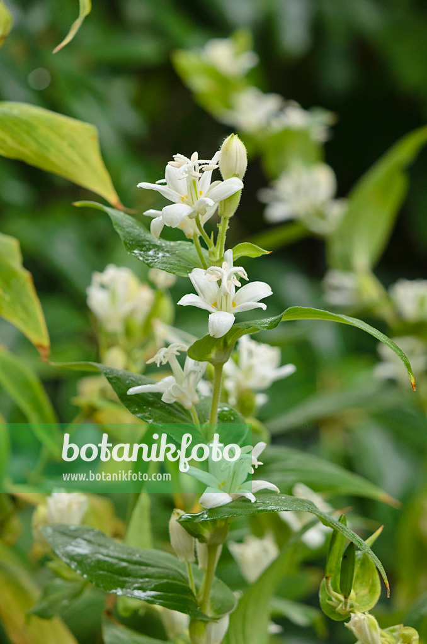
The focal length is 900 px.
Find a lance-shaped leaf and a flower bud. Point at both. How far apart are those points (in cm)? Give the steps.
Lance-shaped leaf: pixel (294, 312), depth ≈ 26.8 cm
Flower bud: pixel (181, 539), depth ≈ 29.4 cm
Offset in the image plane ≈ 8.2 cm
Depth offset = 29.4 − 26.8 = 2.6 cm
Total distance = √(offset in the image plane² + depth offset²) = √(8.2² + 2.6²) = 8.6 cm
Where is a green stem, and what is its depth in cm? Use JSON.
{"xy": [216, 392], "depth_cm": 28.7}
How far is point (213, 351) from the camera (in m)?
0.28
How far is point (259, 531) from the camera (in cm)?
38.8
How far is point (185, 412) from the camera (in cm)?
29.7
